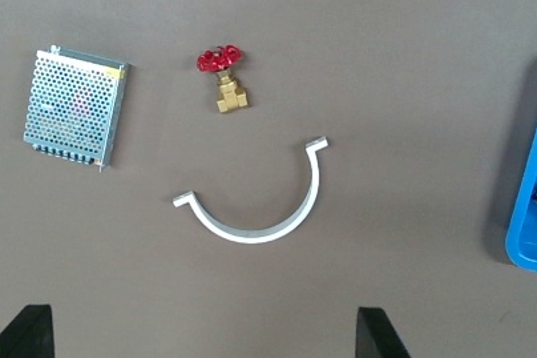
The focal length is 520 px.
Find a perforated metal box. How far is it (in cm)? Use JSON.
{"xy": [77, 87], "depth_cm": 59.7}
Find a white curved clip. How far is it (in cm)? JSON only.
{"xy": [278, 230], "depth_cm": 62.8}
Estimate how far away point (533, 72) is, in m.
0.597
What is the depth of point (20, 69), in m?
0.629
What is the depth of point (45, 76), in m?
0.597
